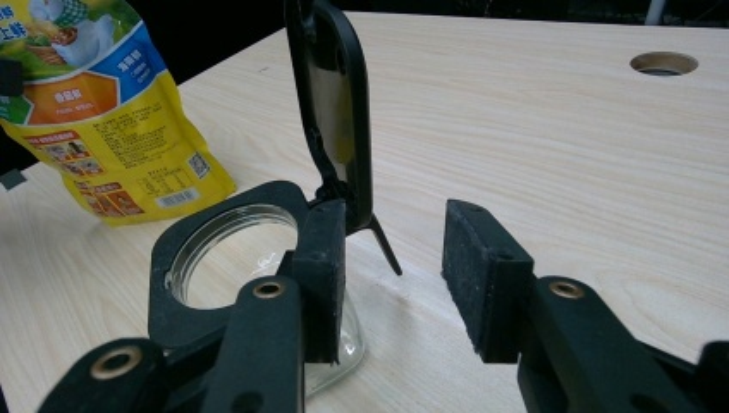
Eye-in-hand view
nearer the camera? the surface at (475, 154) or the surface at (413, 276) The surface at (413, 276)
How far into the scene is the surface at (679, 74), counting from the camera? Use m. 0.342 m
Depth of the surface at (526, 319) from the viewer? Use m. 0.072 m
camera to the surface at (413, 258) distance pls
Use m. 0.237 m
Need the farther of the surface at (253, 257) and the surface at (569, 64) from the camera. The surface at (569, 64)
